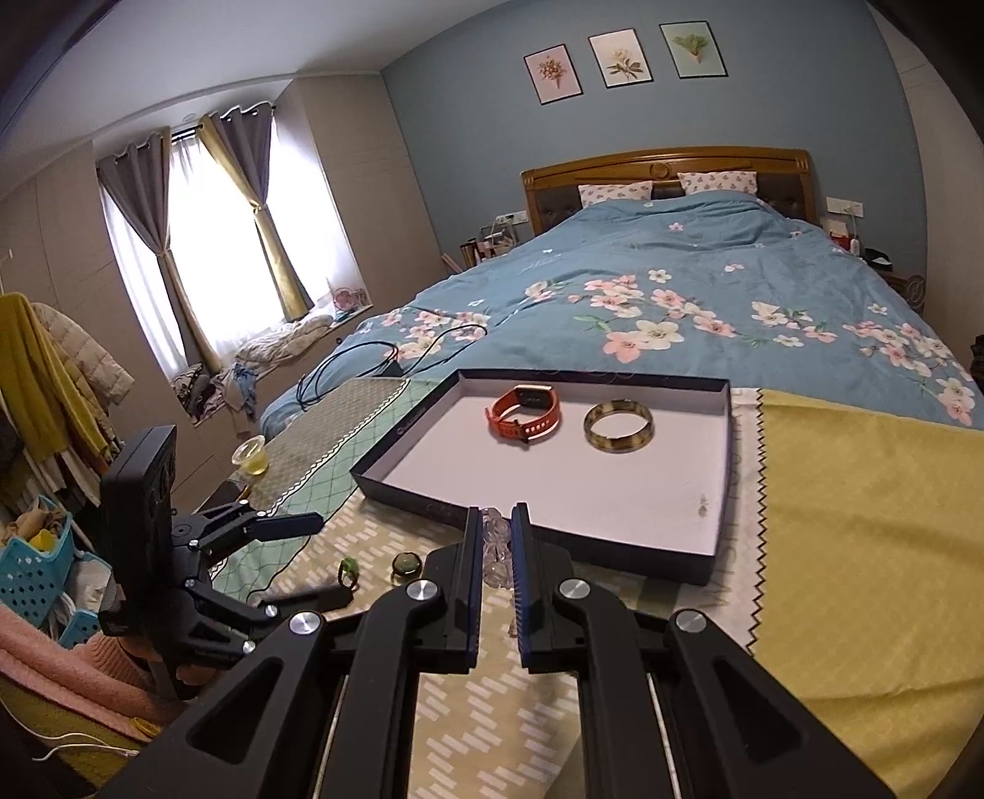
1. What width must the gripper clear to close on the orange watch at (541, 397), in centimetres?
7.0 cm.
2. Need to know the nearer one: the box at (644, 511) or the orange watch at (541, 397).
The box.
